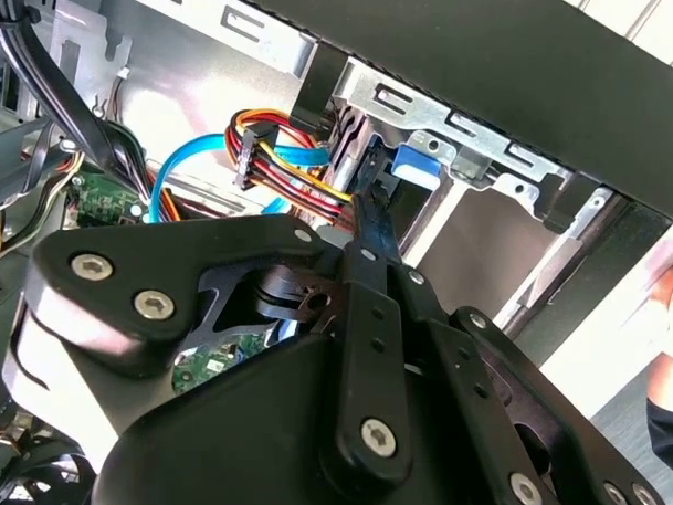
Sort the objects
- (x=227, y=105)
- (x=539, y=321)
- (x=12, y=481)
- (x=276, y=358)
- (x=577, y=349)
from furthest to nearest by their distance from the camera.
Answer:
(x=577, y=349), (x=12, y=481), (x=227, y=105), (x=539, y=321), (x=276, y=358)

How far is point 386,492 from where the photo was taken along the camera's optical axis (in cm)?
6.1

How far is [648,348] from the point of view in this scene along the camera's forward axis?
40.2 centimetres

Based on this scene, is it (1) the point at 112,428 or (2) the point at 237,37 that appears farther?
(2) the point at 237,37

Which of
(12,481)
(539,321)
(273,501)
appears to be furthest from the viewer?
(12,481)

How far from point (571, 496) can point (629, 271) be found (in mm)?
99

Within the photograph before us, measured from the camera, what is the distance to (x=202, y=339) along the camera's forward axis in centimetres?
10.3

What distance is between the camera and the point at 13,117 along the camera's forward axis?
27.9cm

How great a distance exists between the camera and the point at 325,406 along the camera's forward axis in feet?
0.235

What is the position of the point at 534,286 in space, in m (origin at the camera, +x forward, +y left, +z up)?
(0.165, -0.074, -0.013)

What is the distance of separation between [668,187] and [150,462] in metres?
0.162

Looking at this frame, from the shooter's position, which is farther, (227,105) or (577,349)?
(577,349)

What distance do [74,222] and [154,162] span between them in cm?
7.1

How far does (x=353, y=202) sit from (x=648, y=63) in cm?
9.4

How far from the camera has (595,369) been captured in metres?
0.414

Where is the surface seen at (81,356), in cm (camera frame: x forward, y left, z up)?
(6.9, 4.1, -1.7)

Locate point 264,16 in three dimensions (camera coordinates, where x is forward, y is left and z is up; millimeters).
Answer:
(118, 19, 64)

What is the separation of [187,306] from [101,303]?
1.4 cm

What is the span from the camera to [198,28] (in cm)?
11.9

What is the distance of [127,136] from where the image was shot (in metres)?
0.238

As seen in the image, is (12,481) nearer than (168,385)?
No

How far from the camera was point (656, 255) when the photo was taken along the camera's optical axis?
353mm

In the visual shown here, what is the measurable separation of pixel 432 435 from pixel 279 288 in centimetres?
5.3
